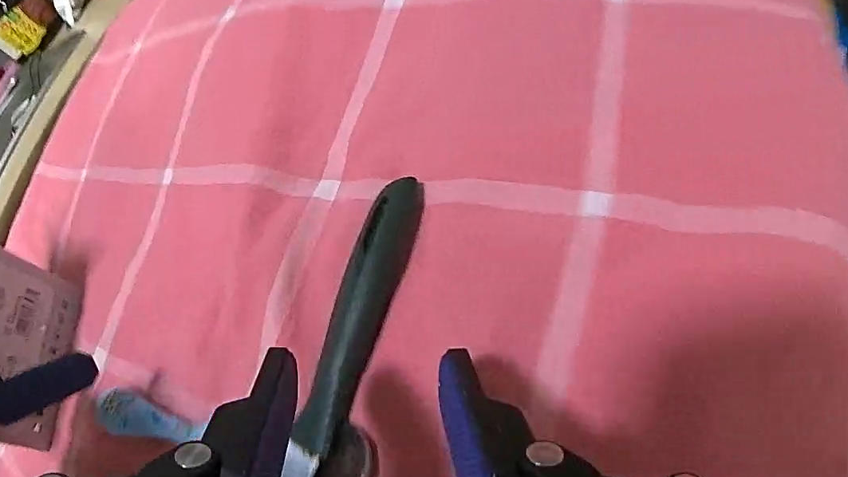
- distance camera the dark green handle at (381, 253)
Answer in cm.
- Around 16.1 cm
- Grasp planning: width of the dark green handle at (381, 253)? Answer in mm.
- Around 17 mm
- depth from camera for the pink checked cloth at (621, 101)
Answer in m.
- Around 0.148 m
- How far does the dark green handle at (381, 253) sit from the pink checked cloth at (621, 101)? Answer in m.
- Around 0.099 m
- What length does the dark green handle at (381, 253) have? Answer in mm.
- Around 98 mm
